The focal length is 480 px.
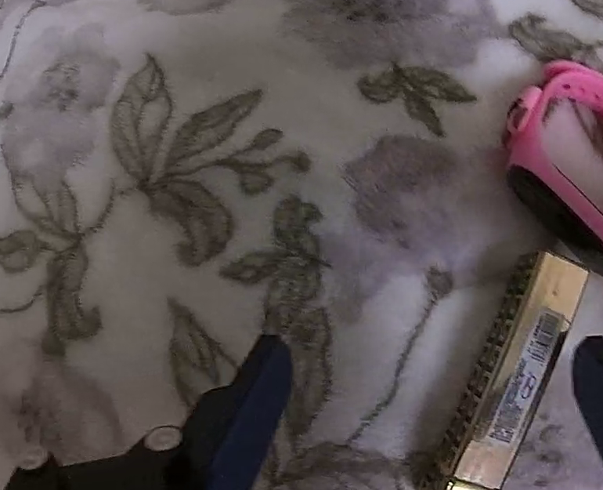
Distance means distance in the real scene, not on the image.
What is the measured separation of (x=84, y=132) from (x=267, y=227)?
0.09 meters

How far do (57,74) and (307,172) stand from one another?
12.1 cm

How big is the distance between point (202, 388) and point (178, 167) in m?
0.07

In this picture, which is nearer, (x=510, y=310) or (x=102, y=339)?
(x=510, y=310)

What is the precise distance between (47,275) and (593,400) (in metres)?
0.18

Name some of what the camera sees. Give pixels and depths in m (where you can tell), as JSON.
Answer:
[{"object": "gold harmonica", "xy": [500, 393], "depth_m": 0.110}, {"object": "floral blanket", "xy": [194, 32], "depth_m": 0.165}, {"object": "pink watch", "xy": [578, 181]}]

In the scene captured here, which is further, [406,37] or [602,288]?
[406,37]

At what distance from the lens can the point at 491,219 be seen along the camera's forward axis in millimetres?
135

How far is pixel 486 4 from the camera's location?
145mm

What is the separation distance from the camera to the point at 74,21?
0.590 ft

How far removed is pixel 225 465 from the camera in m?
0.08

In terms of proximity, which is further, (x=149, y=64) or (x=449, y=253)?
(x=149, y=64)

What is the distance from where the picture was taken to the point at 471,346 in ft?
0.43

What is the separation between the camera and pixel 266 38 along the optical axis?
0.16 meters

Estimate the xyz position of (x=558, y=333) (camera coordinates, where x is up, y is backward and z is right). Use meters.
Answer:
(-0.024, -0.109, 0.064)

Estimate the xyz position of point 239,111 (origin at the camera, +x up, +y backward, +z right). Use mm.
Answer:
(43, -156, -22)

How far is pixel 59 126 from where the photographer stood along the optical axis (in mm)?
171

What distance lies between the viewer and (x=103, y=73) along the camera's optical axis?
17.0 cm
